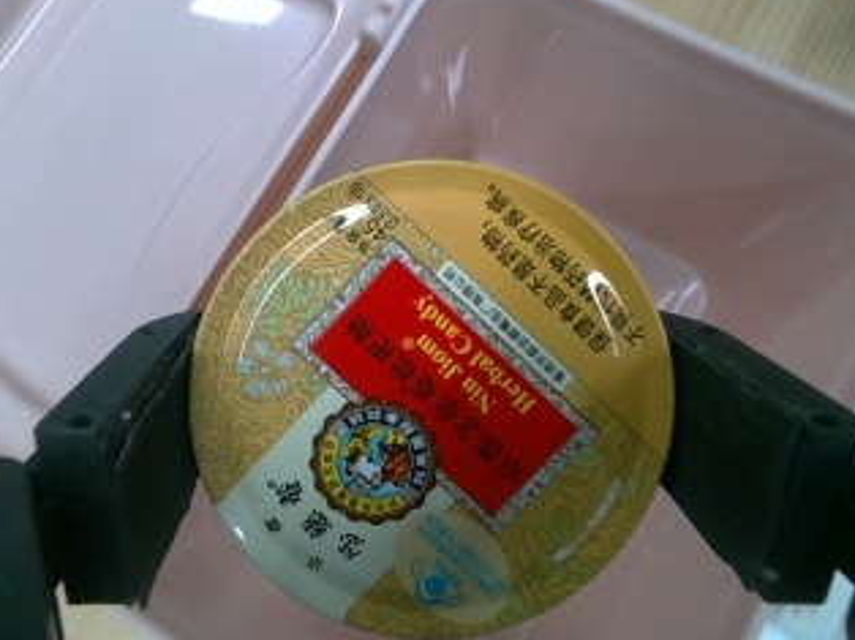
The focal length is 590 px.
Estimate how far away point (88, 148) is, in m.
0.22
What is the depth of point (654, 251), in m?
0.28
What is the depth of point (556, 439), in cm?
8.1
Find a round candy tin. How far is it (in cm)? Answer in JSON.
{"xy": [434, 374], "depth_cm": 8.0}
